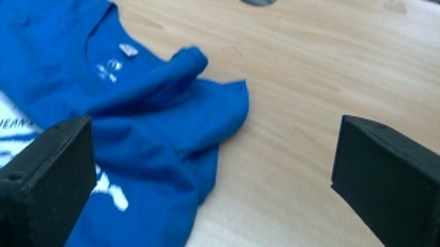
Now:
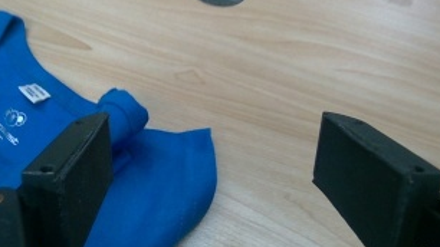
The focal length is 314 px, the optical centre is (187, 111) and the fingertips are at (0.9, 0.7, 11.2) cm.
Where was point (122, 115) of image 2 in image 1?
[193, 58]
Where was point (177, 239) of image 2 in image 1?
[219, 141]
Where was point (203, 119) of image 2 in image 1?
[240, 77]
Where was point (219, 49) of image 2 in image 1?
[253, 34]
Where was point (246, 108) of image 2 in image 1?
[271, 72]
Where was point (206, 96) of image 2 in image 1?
[242, 63]
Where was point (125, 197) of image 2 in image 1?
[187, 114]
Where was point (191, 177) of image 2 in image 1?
[229, 109]
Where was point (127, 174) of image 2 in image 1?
[187, 103]
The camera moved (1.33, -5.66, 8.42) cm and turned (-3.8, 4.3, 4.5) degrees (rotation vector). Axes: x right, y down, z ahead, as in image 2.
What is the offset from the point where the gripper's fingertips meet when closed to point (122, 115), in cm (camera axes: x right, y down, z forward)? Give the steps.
Same point in image 1: (193, 58)
Lens distortion: small
Without the rotation = (193, 58) rotated by (3.8, -4.3, -4.5) degrees = (164, 37)
Disparity in y = 37 - 115 = -78 px
Pixels from centre = 37 - 111 = -74 px
Depth = (focal length × move down - pixels from centre × move ahead) / disparity = (314 × (-5.66) - (-74) × 8.42) / (-78) = (-1777.24 - (-623.08)) / (-78) = -1154.16 / (-78) = 14.8 cm
Right of the camera = (x - centre x) × depth / focal length = (122 - 187) × 14.8 / 314 = -3.1 cm
Down from the camera = (y - centre y) × depth / focal length = (115 - 111) × 14.8 / 314 = 0.2 cm
Offset = (right, down, depth) - fingertips = (-3.1, 0.2, 14.8) - (0.9, 0.7, 11.2) = (-4.0, -0.5, 3.6) cm
Would the fingertips close on that exact spot? no
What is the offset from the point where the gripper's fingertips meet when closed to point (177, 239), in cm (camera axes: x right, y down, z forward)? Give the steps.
Same point in image 1: (219, 141)
Lens distortion: small
Without the rotation = (219, 141) rotated by (3.8, -4.3, -4.5) degrees = (197, 118)
Disparity in y = 118 - 239 = -121 px
Pixels from centre = 118 - 111 = 7 px
Depth = (focal length × move down - pixels from centre × move ahead) / disparity = (314 × (-5.66) - 7 × 8.42) / (-121) = (-1777.24 - 58.94) / (-121) = -1836.18 / (-121) = 15.2 cm
Right of the camera = (x - centre x) × depth / focal length = (177 - 187) × 15.2 / 314 = -0.5 cm
Down from the camera = (y - centre y) × depth / focal length = (239 - 111) × 15.2 / 314 = 6.2 cm
Offset = (right, down, depth) - fingertips = (-0.5, 6.2, 15.2) - (0.9, 0.7, 11.2) = (-1.4, 5.5, 4.0) cm
Would the fingertips close on that exact spot? no
